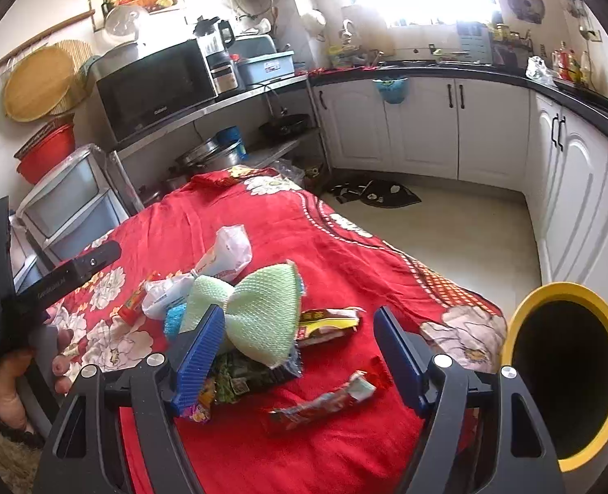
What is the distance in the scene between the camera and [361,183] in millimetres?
1536

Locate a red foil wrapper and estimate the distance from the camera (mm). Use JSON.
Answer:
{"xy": [322, 403], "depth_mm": 161}

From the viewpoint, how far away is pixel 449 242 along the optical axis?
1.03 metres

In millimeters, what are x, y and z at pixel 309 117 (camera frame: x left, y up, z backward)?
(-37, 804, -1416)

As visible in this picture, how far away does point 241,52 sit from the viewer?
3.636 ft

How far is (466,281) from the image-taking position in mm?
846

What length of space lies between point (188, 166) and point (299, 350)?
1.06 metres

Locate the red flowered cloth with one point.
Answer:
[260,468]

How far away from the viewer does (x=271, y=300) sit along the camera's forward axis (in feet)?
0.60

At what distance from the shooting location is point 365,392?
0.17 meters

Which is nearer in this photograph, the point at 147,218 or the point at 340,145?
the point at 147,218

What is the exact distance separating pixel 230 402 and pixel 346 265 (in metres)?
0.20

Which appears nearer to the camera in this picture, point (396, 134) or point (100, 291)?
point (100, 291)

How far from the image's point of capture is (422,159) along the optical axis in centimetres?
126.6

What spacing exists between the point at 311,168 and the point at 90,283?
1.29m

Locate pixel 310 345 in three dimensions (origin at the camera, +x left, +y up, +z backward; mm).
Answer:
(-6, -93, -223)

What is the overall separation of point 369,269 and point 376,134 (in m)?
1.29

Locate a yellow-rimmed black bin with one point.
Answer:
(522, 316)

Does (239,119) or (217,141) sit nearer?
(217,141)

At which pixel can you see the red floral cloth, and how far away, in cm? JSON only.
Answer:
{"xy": [260, 231], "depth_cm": 37.8}

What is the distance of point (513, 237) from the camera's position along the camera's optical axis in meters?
0.90
